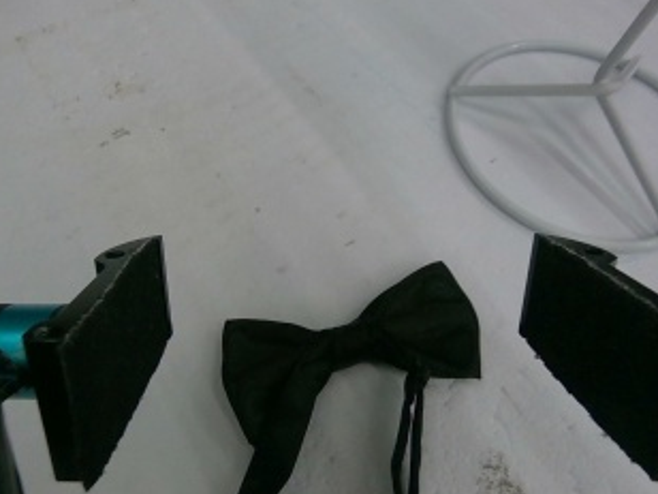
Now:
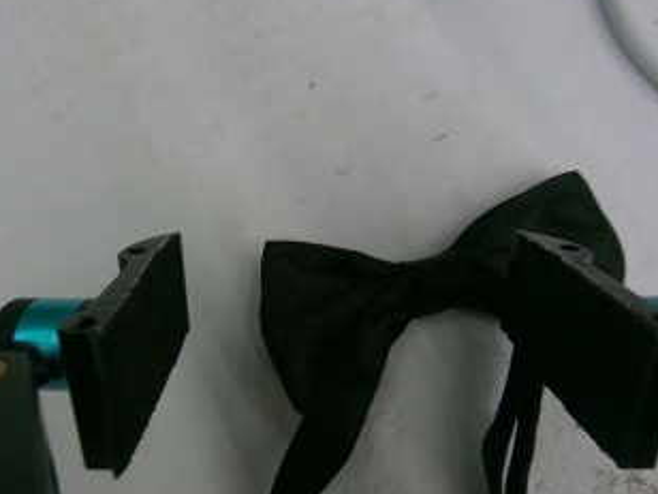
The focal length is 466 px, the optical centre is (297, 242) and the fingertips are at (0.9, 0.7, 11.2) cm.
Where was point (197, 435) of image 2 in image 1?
[173, 474]
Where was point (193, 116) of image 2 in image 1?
[171, 233]
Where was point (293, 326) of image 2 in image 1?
[246, 378]
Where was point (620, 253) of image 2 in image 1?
[476, 319]
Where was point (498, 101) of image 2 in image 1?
[389, 216]
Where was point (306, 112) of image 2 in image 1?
[254, 228]
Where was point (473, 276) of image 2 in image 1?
[373, 337]
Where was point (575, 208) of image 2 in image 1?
[441, 287]
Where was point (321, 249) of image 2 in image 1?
[266, 323]
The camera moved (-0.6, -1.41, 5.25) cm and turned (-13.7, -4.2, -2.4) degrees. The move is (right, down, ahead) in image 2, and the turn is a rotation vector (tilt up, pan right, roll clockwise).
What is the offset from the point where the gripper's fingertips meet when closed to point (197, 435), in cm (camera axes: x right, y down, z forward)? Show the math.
In image 1: (173, 474)
Lens distortion: small
Without the rotation = (173, 474) rotated by (13.7, 4.2, 2.4) degrees = (211, 341)
Disparity in y = 341 - 435 = -94 px
Pixels from centre = 341 - 242 = 99 px
Depth = (focal length * move down - pixels from centre * move ahead) / disparity = (466 * (-1.41) - 99 * 5.25) / (-94) = (-657.06 - 519.75) / (-94) = -1176.81 / (-94) = 12.5 cm
Right of the camera = (x - centre x) * depth / focal length = (197 - 297) * 12.5 / 466 = -2.7 cm
Down from the camera = (y - centre y) * depth / focal length = (435 - 242) * 12.5 / 466 = 5.2 cm
Offset = (right, down, depth) - fingertips = (-2.7, 5.2, 12.5) - (0.9, 0.7, 11.2) = (-3.6, 4.5, 1.3) cm
Would the fingertips close on that exact spot? no
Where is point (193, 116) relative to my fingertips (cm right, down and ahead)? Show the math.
In image 1: (171, 233)
Lens distortion: small
Without the rotation = (171, 233) rotated by (13.7, 4.2, 2.4) degrees = (206, 115)
Disparity in x = 206 - 193 = 13 px
Pixels from centre = 206 - 297 = -91 px
Depth = (focal length * move right - pixels from centre * move ahead) / disparity = (466 * (-0.6) - (-91) * 5.25) / 13 = (-279.6 - (-477.75)) / 13 = 198.15 / 13 = 15.2 cm
Right of the camera = (x - centre x) * depth / focal length = (193 - 297) * 15.2 / 466 = -3.4 cm
Down from the camera = (y - centre y) * depth / focal length = (116 - 242) * 15.2 / 466 = -4.1 cm
Offset = (right, down, depth) - fingertips = (-3.4, -4.1, 15.2) - (0.9, 0.7, 11.2) = (-4.3, -4.8, 4.0) cm
Would the fingertips close on that exact spot? no
